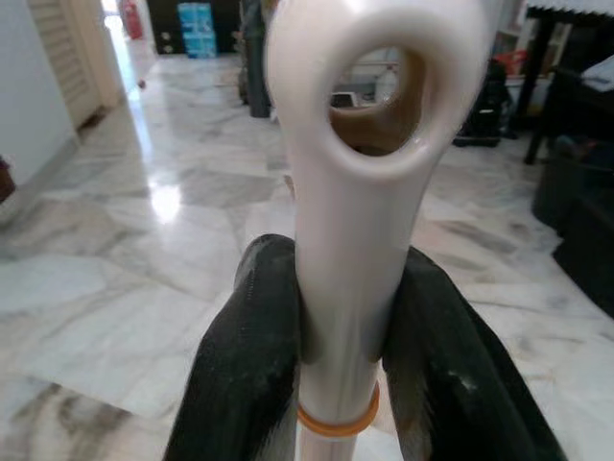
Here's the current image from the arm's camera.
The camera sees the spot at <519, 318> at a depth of 1049mm.
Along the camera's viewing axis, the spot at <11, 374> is 911mm out.
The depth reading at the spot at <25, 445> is 797mm.
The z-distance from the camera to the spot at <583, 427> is 814mm.
